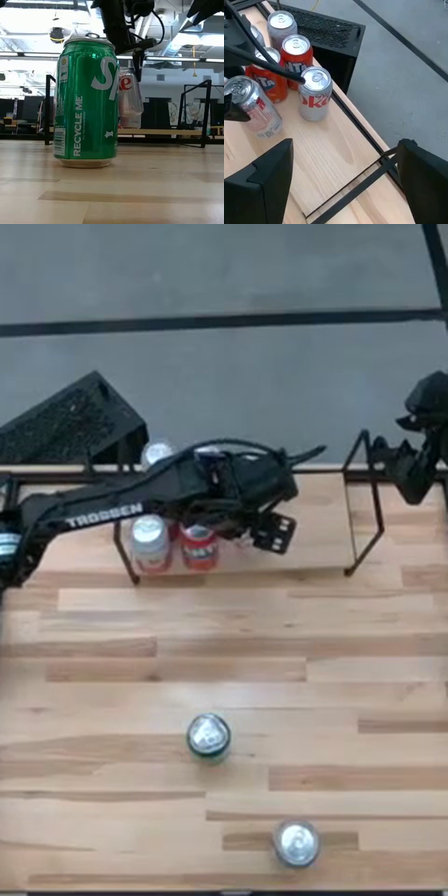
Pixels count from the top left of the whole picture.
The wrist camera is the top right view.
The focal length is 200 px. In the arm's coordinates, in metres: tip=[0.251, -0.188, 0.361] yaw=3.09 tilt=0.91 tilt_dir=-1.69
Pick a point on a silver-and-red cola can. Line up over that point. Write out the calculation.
Silver-and-red cola can: pixel (312, 94)
Spot straight below the gripper: (318, 213)
Offset right in the image ≈ -0.023 m
Offset up in the image ≈ 0.184 m
Image right, in the arm's axes = (cos(yaw), sin(yaw)) = (cos(3.09), sin(3.09)) = (-0.999, 0.052)
Image up, in the arm's axes = (-sin(yaw), cos(yaw)) = (-0.052, -0.999)
Move = offset right × image right + offset up × image up = -0.023 × (-0.999, 0.052) + 0.184 × (-0.052, -0.999) = (0.013, -0.185) m
Target = tip + move = (0.251, -0.188) + (0.013, -0.185) = (0.264, -0.373) m
Distance to move = √(0.013² + (-0.185)²) = 0.185 m
Lined up already (within 0.02 m)? 0.185 ≥ 0.02, so no
